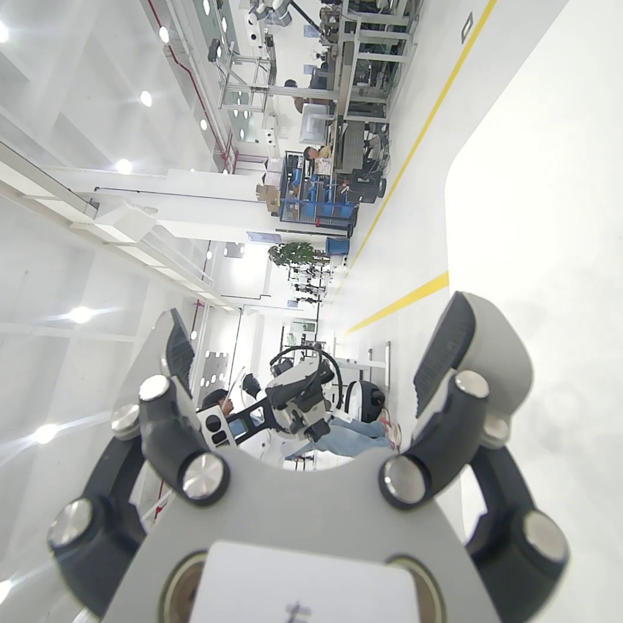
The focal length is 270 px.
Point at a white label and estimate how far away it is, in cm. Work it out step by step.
Pixel: (248, 583)
Endpoints: (200, 581), (413, 581)
Size in pixels = 413 − 200 = 213 px
Physical size ≈ 3.4 cm
Depth = focal length × physical size ÷ size in pixels = 270 × 3.4 ÷ 213 = 4.3 cm
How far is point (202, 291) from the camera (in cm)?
663.6
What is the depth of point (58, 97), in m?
3.663
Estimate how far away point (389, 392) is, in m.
2.631
